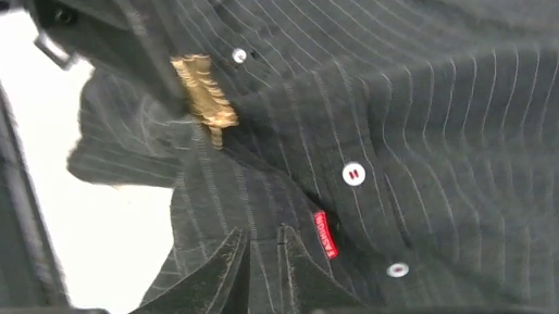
(1) Lateral offset direction of the garment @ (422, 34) relative to the TCP: left or right?
Solution: Right.
(2) The garment — depth?
Solution: 32.9 cm.
